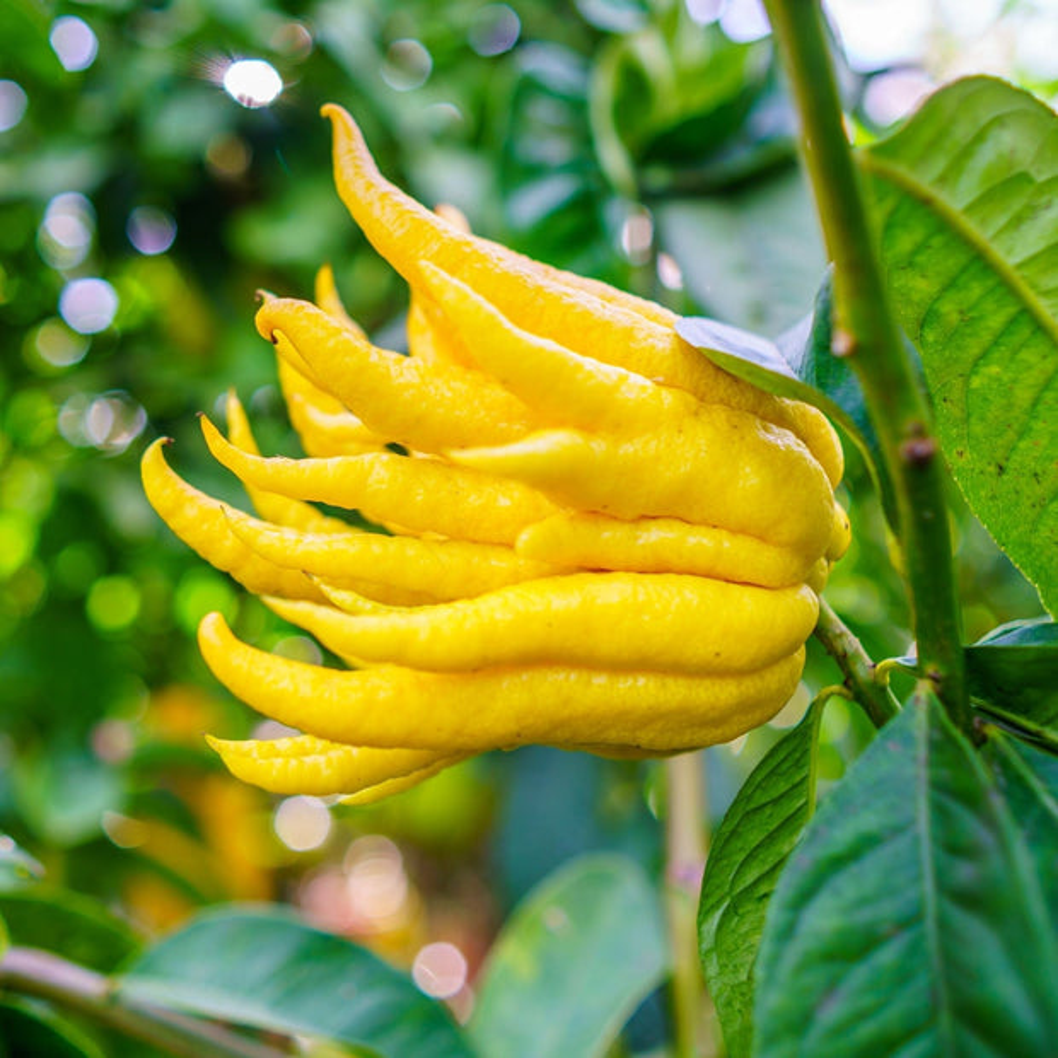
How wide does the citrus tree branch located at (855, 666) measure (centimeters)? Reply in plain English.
A gripper closing on the citrus tree branch located at (855, 666) needs an opening of about 0.7 cm.
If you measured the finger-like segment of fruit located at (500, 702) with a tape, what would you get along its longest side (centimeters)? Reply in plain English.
Measured end to end, the finger-like segment of fruit located at (500, 702) is approximately 11.6 cm.
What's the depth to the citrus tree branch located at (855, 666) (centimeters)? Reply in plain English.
The estimated depth of the citrus tree branch located at (855, 666) from the camera is 36.4 cm.
